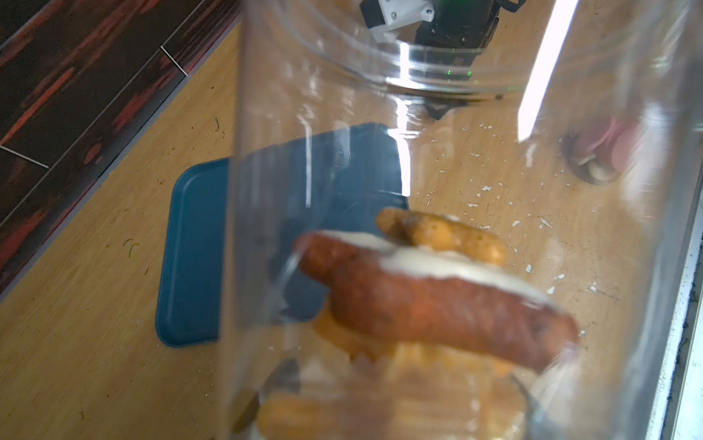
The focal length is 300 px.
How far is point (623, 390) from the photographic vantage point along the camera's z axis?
240 mm

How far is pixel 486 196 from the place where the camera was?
0.315m

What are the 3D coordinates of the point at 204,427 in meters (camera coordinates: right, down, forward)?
(-0.149, 0.200, 0.331)

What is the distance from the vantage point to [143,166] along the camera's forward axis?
478 millimetres

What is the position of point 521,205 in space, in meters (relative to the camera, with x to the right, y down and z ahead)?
(0.185, -0.015, 0.302)

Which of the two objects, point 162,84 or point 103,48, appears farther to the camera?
point 162,84

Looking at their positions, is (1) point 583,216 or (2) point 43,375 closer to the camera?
(1) point 583,216

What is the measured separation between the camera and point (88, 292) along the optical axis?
424 mm

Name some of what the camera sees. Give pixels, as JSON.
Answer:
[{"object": "cookies", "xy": [433, 303]}]

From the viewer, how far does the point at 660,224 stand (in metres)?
0.267

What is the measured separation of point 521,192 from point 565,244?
66 mm

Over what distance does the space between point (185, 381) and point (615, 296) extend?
451 millimetres

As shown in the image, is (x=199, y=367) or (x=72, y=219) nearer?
(x=199, y=367)

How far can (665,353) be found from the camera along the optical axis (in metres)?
0.247

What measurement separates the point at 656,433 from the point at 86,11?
0.768 meters

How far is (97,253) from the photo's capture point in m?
0.443

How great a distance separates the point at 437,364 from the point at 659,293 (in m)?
0.336

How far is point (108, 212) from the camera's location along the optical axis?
1.518 ft
